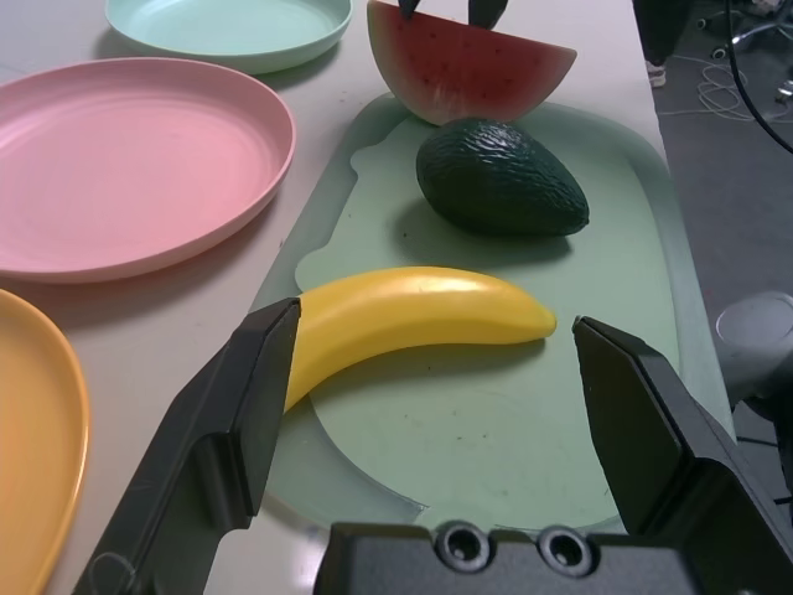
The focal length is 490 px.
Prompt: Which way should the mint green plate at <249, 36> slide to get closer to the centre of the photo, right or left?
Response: Right

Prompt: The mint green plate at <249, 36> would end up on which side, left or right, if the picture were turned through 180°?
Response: Right

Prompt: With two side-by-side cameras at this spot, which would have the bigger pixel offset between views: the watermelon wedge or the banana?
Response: The banana

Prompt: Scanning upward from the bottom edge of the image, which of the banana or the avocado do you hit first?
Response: The banana

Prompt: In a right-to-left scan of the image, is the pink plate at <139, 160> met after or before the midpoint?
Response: After

